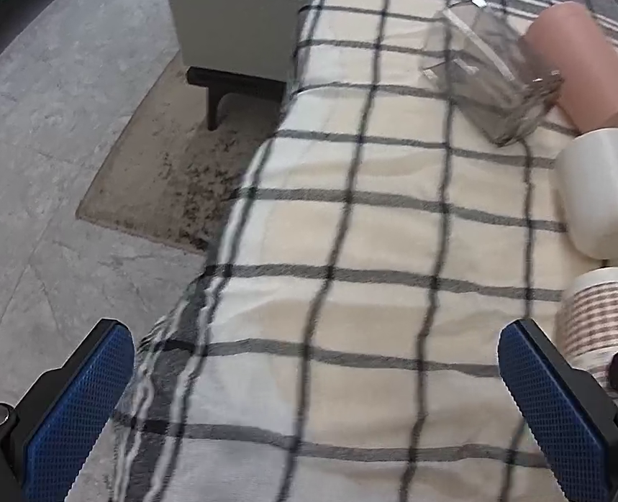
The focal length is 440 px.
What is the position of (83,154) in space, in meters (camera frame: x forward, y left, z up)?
(0.902, 0.517, 0.209)

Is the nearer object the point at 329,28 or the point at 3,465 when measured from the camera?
the point at 3,465

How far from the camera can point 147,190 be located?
0.855 metres

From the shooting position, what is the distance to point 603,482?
0.189 ft

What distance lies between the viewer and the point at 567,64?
27.7cm

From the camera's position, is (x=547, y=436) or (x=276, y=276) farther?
(x=276, y=276)

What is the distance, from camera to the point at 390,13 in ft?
1.182

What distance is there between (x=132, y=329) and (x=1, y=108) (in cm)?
80.0

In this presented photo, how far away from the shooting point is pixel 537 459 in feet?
0.659

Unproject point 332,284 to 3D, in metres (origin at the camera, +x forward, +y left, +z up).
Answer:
(0.247, -0.013, -0.019)

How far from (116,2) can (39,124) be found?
550 millimetres

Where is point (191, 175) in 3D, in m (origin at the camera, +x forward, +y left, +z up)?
(0.871, 0.240, 0.151)

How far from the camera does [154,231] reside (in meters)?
0.817

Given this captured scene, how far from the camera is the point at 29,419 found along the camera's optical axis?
2.66 inches

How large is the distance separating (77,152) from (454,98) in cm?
89.3

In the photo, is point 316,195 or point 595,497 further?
point 316,195

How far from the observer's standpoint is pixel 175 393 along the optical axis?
0.716ft

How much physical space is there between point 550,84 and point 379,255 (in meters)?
0.162

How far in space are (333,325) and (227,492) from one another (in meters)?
0.105

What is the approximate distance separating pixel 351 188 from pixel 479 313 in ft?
0.360

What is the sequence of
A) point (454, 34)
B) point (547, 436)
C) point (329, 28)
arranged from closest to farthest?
point (547, 436)
point (454, 34)
point (329, 28)

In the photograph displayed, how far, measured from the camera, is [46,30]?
3.715 feet

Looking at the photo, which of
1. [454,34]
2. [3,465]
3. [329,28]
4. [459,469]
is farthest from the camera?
[329,28]
